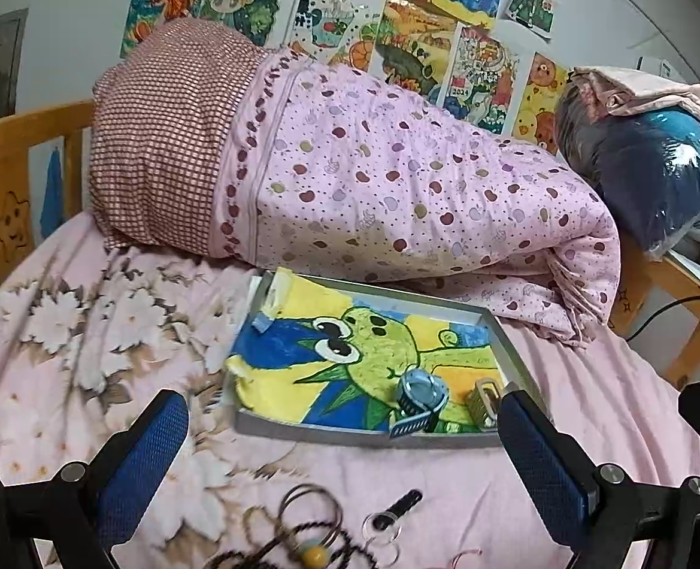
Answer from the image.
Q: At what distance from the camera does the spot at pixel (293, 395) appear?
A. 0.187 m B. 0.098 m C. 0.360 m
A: C.
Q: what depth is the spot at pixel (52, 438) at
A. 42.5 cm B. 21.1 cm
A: B.
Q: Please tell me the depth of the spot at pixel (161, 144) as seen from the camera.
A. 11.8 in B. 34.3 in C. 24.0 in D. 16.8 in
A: D.
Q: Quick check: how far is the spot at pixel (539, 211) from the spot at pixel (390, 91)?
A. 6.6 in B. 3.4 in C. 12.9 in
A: C.
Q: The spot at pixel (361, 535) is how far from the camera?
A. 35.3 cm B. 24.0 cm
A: B.
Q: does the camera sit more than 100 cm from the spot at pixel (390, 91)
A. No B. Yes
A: A.
